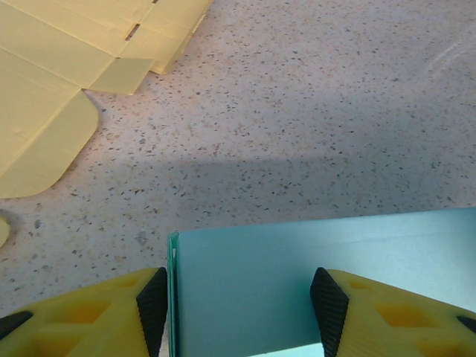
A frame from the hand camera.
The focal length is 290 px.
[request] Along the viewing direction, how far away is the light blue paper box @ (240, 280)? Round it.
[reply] Somewhere near 9 cm.
